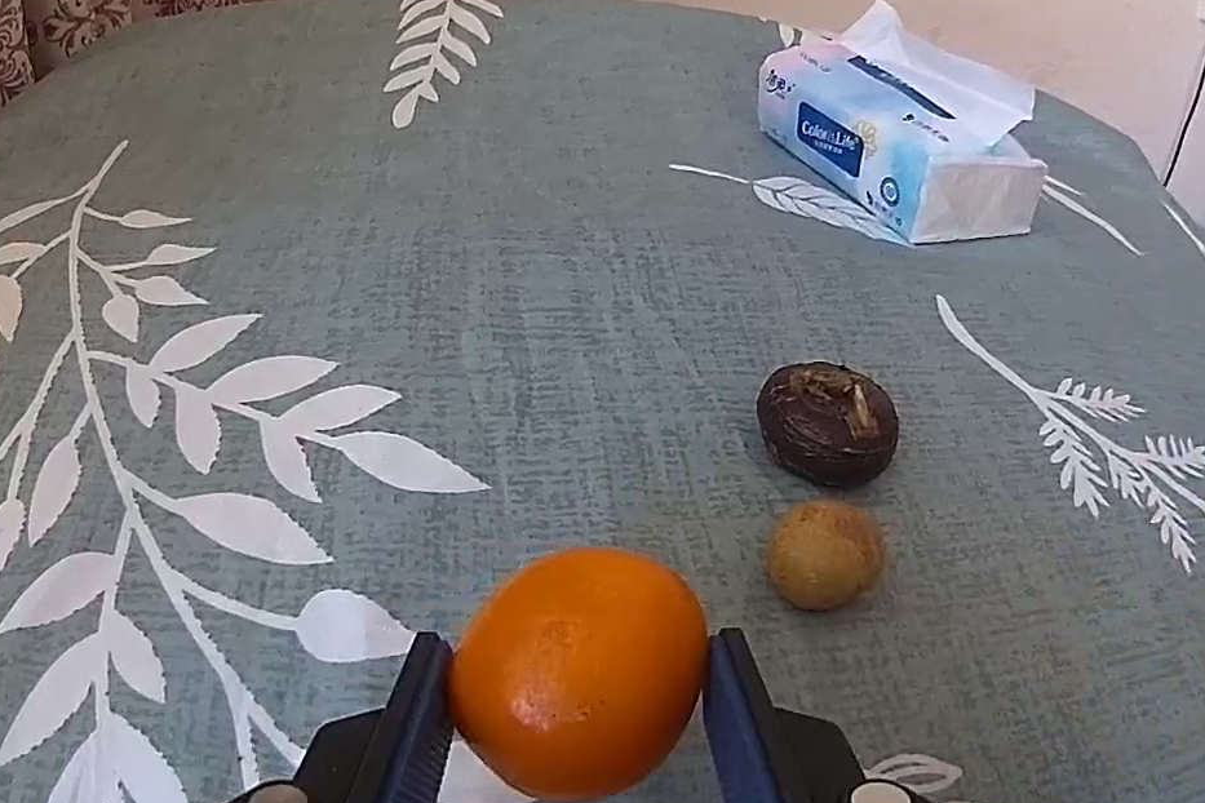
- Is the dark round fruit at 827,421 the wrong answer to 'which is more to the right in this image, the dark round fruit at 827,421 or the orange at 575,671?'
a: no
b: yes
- a
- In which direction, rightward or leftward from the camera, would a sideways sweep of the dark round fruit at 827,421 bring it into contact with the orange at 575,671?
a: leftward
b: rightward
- a
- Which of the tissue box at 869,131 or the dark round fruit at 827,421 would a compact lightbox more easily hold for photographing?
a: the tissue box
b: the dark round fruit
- b
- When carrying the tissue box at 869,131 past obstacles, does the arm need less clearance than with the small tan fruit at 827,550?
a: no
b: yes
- a
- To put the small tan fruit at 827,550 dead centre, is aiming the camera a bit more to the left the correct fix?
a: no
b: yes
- a
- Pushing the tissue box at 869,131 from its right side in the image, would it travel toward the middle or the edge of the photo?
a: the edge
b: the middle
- b
